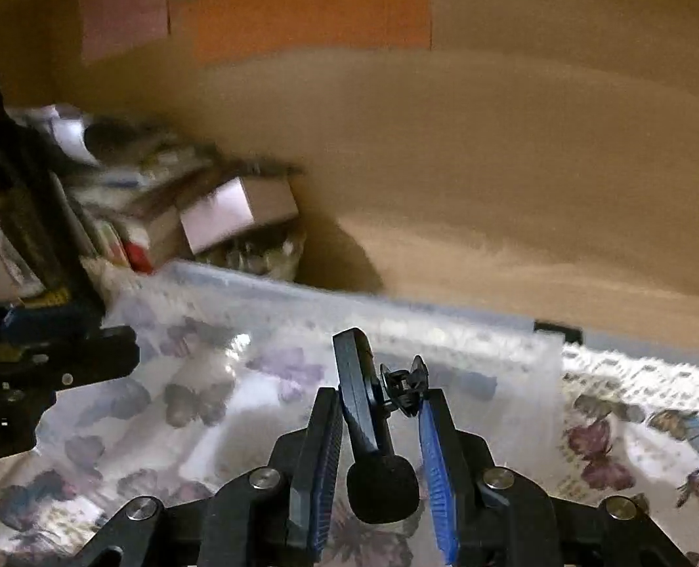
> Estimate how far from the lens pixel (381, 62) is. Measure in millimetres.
262
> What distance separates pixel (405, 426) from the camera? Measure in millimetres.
235
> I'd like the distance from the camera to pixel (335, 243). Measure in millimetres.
365
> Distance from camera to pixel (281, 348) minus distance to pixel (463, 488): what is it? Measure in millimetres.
223
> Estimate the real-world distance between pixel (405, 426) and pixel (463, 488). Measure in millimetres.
170
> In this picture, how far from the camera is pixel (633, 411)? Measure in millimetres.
215
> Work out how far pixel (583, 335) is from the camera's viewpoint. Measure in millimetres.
269
